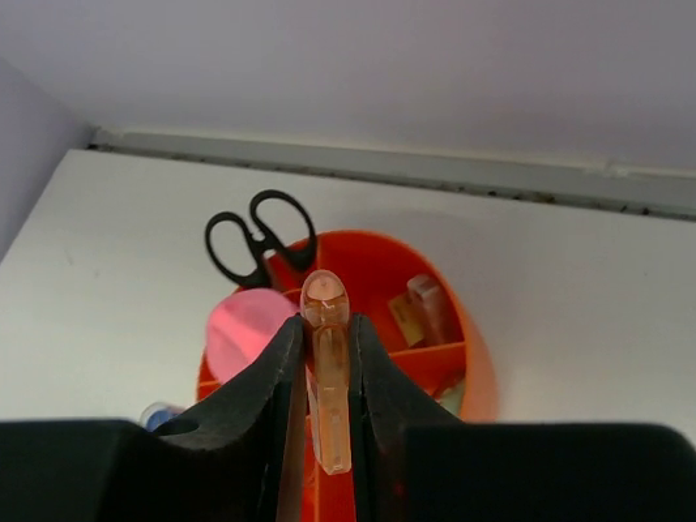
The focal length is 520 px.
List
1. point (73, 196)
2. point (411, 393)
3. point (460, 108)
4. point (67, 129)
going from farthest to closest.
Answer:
point (67, 129), point (73, 196), point (460, 108), point (411, 393)

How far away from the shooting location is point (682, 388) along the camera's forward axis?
0.846ft

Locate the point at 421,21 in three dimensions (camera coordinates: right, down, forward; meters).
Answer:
(0.040, -0.131, 0.281)

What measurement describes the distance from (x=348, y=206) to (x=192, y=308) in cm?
15.7

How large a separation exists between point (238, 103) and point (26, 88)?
0.33 meters

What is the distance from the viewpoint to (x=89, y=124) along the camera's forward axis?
0.65 meters

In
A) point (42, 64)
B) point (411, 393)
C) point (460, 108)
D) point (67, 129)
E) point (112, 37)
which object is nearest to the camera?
point (411, 393)

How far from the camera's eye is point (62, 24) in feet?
1.43

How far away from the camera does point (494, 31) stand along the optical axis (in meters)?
0.27

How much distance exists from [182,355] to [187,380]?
2.3 cm

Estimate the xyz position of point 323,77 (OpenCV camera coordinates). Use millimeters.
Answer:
(-18, -130, 364)

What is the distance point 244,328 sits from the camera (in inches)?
7.73

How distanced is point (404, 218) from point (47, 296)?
39.2cm

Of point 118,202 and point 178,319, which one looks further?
point 118,202

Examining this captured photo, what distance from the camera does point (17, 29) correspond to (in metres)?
0.48

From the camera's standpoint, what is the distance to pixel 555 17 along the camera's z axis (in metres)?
0.25

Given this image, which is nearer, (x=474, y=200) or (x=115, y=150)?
(x=474, y=200)

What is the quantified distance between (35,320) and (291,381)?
1.742ft

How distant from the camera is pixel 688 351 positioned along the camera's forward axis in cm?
26.4

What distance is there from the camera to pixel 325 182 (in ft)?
1.41

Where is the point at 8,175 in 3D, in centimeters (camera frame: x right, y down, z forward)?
(-40.5, -10.2, 61.0)

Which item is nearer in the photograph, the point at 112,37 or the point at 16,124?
the point at 112,37

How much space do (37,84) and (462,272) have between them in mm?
551
